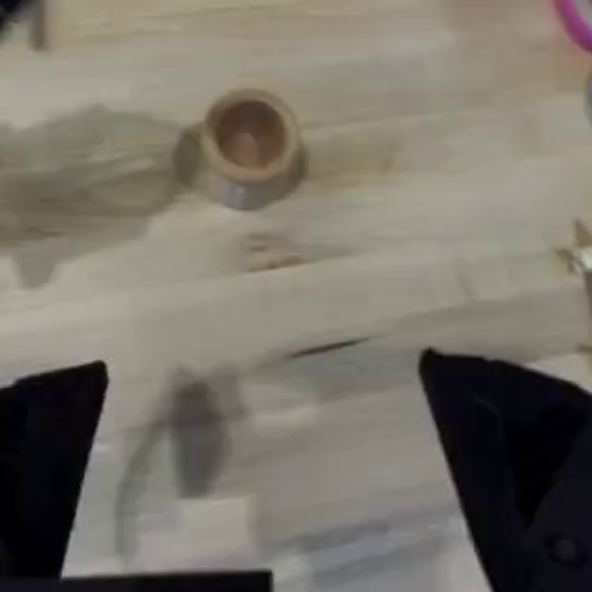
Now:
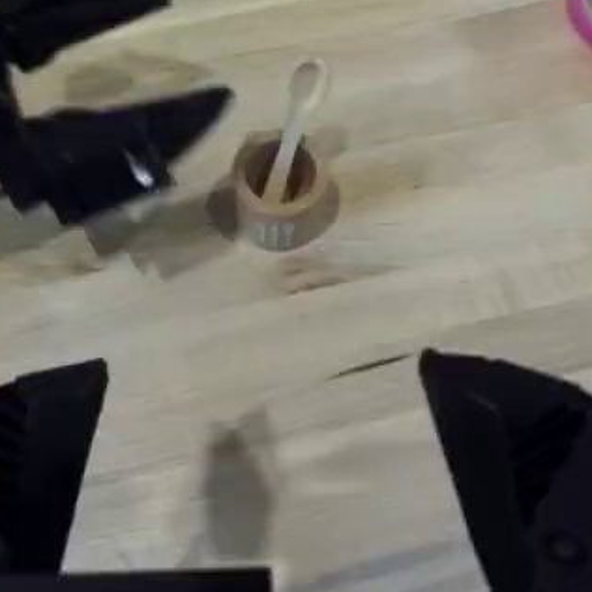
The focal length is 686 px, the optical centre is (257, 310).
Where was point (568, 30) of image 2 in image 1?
[550, 15]
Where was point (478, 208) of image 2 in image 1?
[444, 196]
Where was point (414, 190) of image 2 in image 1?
[383, 172]
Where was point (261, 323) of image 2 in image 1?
[222, 299]
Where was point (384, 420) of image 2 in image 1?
[337, 402]
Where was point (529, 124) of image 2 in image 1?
[501, 111]
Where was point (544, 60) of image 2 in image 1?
[523, 45]
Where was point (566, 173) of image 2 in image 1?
[532, 165]
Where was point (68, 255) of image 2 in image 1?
[26, 216]
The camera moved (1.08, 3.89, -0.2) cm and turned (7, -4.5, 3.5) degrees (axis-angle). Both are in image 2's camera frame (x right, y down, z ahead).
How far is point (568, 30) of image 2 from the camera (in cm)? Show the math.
Match in image 1: (550, 15)
Lens distortion: small
Without the rotation = (550, 15) rotated by (-7, 4.5, -3.5) degrees = (585, 83)
Disparity in y = 83 - 30 = 53 px
Pixels from centre = 83 - 310 = -227 px
Depth = (focal length * move down - pixels from centre * move ahead) / disparity = (686 * 3.89 - (-227) * (-0.2)) / 53 = (2668.54 - 45.4) / 53 = 2623.14 / 53 = 49.5 cm
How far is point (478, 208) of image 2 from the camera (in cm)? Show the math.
Match in image 1: (444, 196)
Lens distortion: small
Without the rotation = (444, 196) rotated by (-7, 4.5, -3.5) degrees = (495, 266)
Disparity in y = 266 - 208 = 58 px
Pixels from centre = 266 - 310 = -44 px
Depth = (focal length * move down - pixels from centre * move ahead) / disparity = (686 * 3.89 - (-44) * (-0.2)) / 58 = (2668.54 - 8.8) / 58 = 2659.74 / 58 = 45.9 cm
